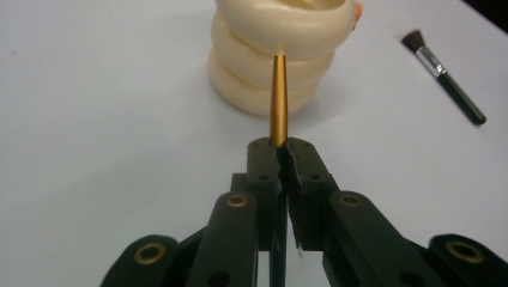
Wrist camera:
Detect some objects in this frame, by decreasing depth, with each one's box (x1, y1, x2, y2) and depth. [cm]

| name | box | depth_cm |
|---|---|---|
| black makeup brush | [403, 30, 486, 124] | 33.7 |
| cream ceramic cup | [208, 0, 361, 115] | 16.7 |

